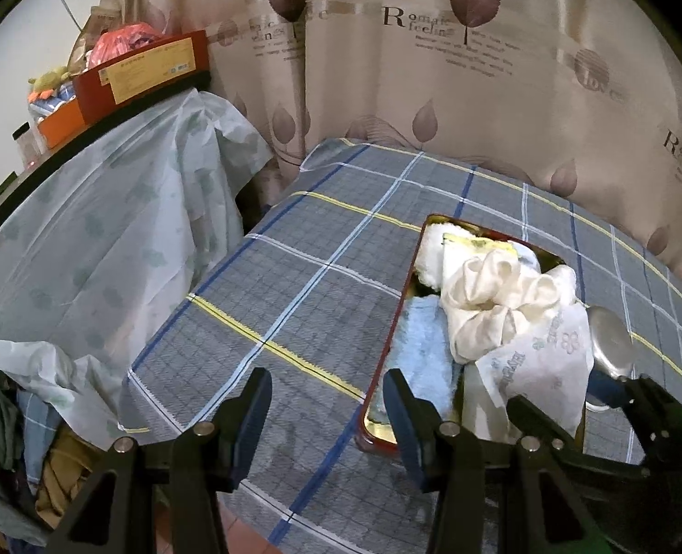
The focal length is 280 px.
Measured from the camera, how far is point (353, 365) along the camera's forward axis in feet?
0.737

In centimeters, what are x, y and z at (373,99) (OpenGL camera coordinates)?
(6.8, 34.9, -47.4)

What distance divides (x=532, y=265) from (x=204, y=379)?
0.332 metres

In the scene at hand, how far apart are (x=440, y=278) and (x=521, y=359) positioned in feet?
0.364

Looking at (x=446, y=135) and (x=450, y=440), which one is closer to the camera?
(x=450, y=440)

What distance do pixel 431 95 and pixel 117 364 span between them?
0.911 meters

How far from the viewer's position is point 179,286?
1.982ft

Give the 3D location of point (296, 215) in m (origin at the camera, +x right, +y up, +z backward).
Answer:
(-0.057, 0.080, -0.359)

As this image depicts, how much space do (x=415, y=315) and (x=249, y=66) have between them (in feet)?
2.107

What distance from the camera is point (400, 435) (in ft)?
0.283

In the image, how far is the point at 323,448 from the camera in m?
0.176

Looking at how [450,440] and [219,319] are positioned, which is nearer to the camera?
[450,440]

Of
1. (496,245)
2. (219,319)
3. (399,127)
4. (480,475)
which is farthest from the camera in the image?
(399,127)

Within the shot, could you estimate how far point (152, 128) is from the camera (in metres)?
0.467

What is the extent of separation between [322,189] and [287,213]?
74 mm

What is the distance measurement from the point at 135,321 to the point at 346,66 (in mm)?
726

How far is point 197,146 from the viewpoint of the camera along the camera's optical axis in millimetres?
579

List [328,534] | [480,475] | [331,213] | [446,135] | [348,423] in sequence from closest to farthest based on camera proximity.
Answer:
[480,475], [328,534], [348,423], [331,213], [446,135]

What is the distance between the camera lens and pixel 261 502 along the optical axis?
141 mm

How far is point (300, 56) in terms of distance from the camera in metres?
0.378

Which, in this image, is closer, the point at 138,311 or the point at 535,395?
the point at 535,395

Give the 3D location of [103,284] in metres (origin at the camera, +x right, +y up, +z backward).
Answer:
(-0.537, -0.005, -0.477)

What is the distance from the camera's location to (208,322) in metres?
0.251
